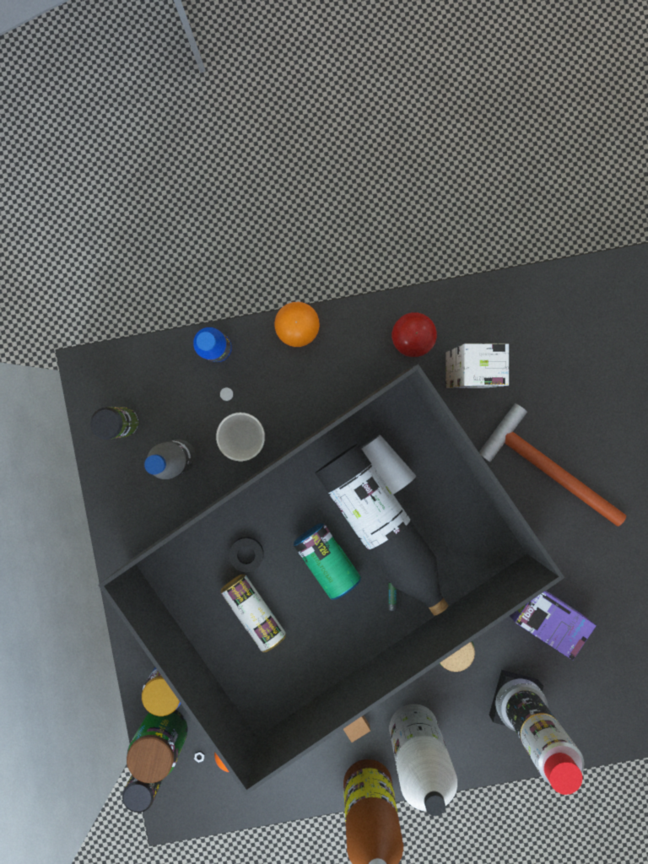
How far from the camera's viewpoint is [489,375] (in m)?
1.365

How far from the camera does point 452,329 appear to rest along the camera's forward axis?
5.155 feet

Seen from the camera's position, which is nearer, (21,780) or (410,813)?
(21,780)

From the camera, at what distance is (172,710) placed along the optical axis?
1.440m

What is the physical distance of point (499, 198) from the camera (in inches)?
88.55

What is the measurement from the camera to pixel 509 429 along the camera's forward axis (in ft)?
5.085

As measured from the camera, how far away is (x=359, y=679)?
152.1cm

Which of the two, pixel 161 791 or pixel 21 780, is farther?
pixel 161 791

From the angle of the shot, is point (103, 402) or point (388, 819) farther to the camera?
point (103, 402)

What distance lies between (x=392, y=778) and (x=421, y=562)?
17.30 inches

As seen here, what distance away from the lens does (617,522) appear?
1.559 meters

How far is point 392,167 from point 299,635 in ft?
4.109

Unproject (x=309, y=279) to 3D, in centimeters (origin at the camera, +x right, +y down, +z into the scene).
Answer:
(-3.8, -38.9, 225.5)

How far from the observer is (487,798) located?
2.293 metres

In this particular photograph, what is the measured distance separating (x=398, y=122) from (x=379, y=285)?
0.415m

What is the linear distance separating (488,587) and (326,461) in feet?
1.179

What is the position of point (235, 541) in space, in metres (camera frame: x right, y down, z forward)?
(-0.157, 0.195, 1.574)

